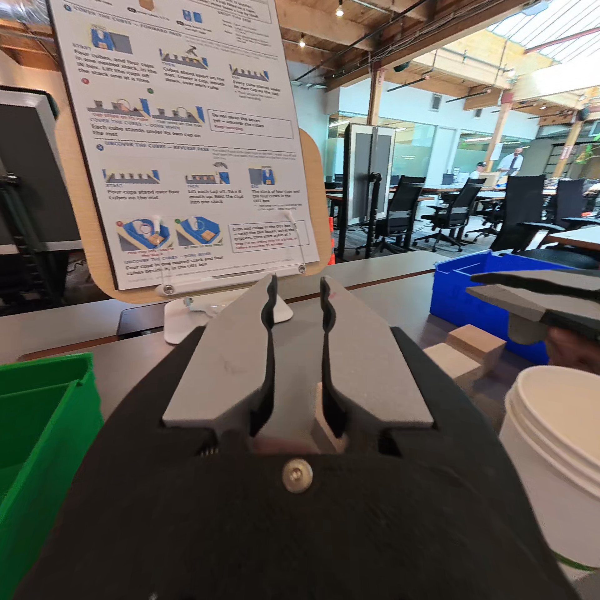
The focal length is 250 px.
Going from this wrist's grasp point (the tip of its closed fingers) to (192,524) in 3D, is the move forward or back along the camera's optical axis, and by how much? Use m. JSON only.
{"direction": "back", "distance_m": 0.109}

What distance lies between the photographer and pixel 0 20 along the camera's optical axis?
4050 millimetres

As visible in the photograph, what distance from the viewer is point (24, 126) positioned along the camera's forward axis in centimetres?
49.3

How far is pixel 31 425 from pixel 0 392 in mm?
38

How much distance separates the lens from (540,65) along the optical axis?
15.661ft

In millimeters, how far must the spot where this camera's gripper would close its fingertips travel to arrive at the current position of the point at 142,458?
114

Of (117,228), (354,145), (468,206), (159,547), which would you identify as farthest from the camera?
(468,206)

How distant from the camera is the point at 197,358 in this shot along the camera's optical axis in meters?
0.08

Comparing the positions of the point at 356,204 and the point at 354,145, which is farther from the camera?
the point at 356,204

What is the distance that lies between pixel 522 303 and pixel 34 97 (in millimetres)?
854

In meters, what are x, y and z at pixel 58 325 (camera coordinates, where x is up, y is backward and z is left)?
(-0.045, -0.440, 0.421)

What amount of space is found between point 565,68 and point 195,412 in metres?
7.74

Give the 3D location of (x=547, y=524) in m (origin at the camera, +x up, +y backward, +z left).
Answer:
(-0.138, -0.154, -0.151)

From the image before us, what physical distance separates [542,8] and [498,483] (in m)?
5.46

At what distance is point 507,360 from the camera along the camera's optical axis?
0.38m

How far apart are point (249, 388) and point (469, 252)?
4.50 metres

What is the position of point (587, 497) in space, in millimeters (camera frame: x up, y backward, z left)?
(-102, -130, -149)

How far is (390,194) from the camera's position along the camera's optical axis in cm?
323.2

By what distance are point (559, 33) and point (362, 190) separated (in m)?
6.60

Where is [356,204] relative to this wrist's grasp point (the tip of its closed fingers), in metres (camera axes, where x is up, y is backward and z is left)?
(0.326, -0.747, -0.201)

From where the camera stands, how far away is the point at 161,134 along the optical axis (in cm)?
31.7

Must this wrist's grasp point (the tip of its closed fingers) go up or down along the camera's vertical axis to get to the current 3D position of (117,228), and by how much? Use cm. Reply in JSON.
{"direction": "up", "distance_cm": 7.1}

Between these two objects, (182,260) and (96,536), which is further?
(182,260)

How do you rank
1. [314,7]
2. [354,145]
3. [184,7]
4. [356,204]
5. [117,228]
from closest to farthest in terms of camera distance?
[117,228] → [184,7] → [354,145] → [356,204] → [314,7]

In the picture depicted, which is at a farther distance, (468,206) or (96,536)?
(468,206)

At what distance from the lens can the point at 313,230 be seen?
42.4 cm

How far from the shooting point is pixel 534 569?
0.04 metres
